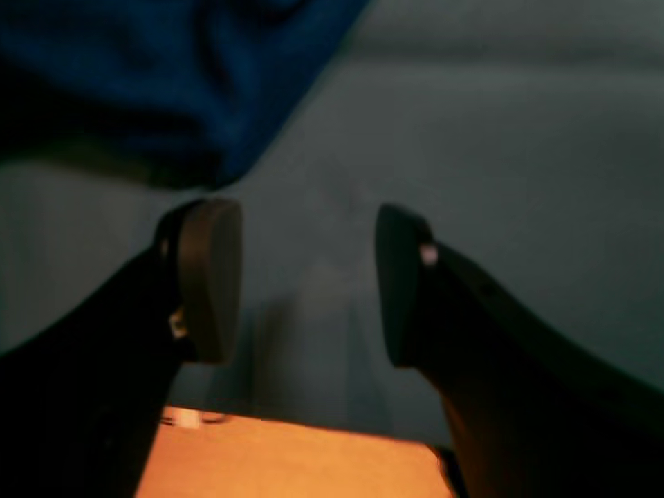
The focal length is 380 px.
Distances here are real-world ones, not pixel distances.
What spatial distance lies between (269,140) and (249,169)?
0.60 inches

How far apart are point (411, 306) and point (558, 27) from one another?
14.8cm

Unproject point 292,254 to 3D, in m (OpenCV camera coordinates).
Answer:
(-0.018, 0.003, 0.168)

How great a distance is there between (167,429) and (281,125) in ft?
0.490

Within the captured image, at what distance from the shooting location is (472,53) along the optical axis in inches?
6.34

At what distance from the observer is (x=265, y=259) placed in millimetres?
168

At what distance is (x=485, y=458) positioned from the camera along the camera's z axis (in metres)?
0.070

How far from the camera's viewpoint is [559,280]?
0.557 ft

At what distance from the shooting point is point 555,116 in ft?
0.539

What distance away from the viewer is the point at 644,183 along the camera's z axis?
0.167 m

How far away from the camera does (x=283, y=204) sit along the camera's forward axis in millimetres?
165

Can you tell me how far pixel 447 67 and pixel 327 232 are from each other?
0.278 ft

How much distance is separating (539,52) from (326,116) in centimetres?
9.1

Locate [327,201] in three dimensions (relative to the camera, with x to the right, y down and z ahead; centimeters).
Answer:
(-0.2, -2.1, 16.5)

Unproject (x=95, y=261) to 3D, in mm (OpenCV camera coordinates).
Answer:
(-108, 6, 165)

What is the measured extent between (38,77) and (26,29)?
0.71 inches

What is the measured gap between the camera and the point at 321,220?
166mm

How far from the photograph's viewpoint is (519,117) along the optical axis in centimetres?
16.4
